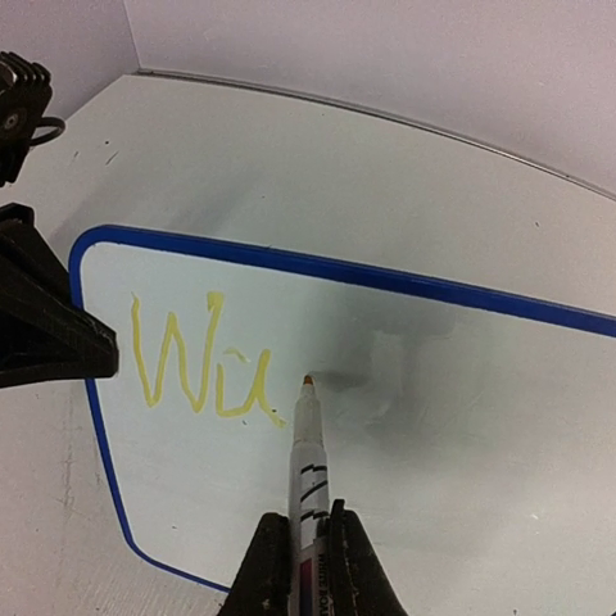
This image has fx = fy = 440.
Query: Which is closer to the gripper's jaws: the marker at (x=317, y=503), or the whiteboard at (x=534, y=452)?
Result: The nearer one: the marker.
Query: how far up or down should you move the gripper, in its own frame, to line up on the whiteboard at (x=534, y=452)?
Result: Shift 2.4 cm down.
